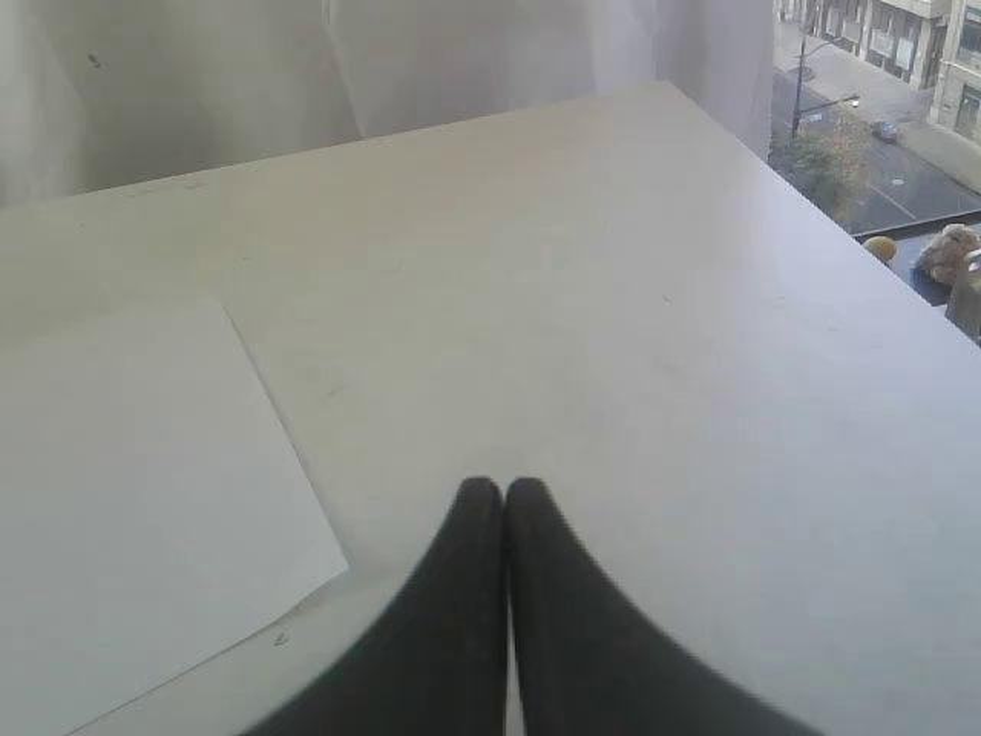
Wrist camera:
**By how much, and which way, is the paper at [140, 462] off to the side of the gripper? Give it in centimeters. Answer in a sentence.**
Centering the tool tip on the paper at [140, 462] calls for a sideways translation of 17 centimeters left.

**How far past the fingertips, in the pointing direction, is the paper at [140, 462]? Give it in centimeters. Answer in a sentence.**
Looking down the gripper's axis, the fingertips are behind the paper at [140, 462] by 23 centimeters.

